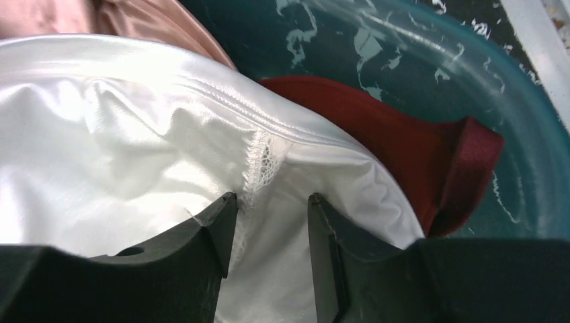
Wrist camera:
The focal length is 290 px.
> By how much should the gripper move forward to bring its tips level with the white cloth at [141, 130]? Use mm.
around 18 mm
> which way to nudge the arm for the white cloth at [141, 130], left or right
left
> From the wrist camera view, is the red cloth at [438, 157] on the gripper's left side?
no
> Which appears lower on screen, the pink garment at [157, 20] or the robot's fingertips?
the robot's fingertips
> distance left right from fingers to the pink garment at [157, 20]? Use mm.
left 59 mm
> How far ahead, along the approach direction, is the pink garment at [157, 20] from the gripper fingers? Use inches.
around 3.0 in
